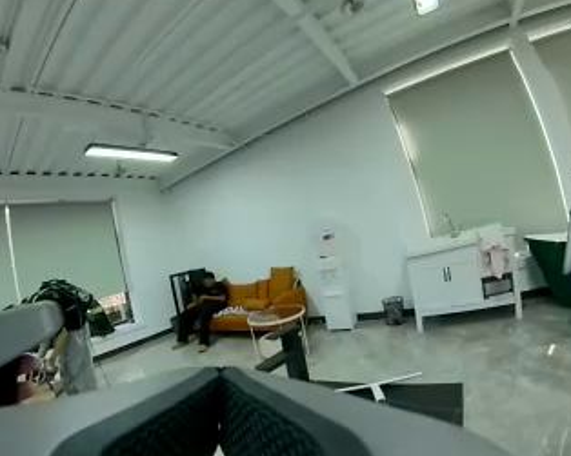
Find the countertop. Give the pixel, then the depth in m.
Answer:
(437, 404), 0.49 meters
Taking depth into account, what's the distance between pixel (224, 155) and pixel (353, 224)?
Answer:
2.14 meters
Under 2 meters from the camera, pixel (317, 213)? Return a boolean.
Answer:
False
